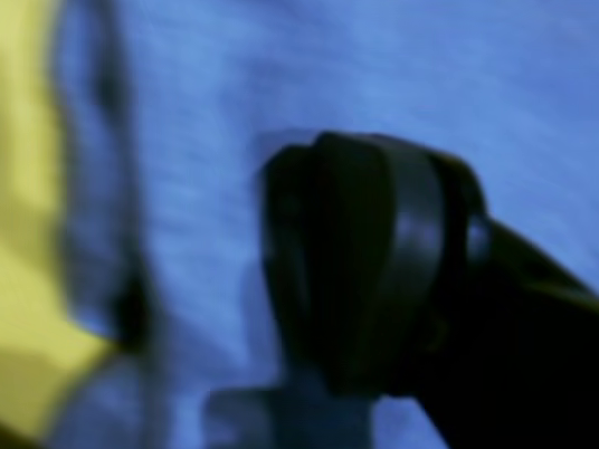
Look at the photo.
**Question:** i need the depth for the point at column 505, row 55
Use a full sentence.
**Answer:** The point at column 505, row 55 sits 0.150 meters from the camera.

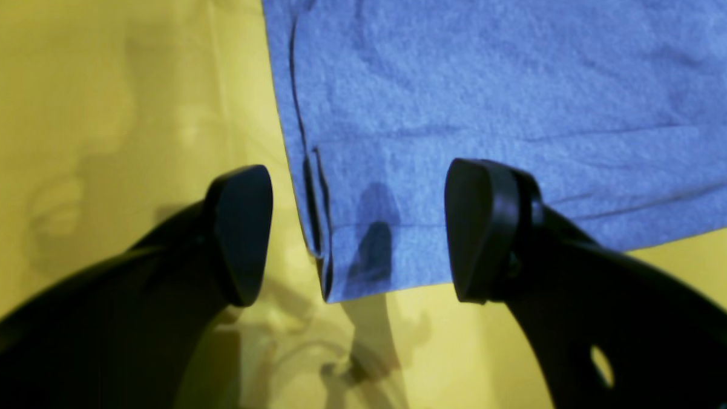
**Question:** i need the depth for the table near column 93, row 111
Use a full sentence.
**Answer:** The table near column 93, row 111 sits 0.166 meters from the camera.

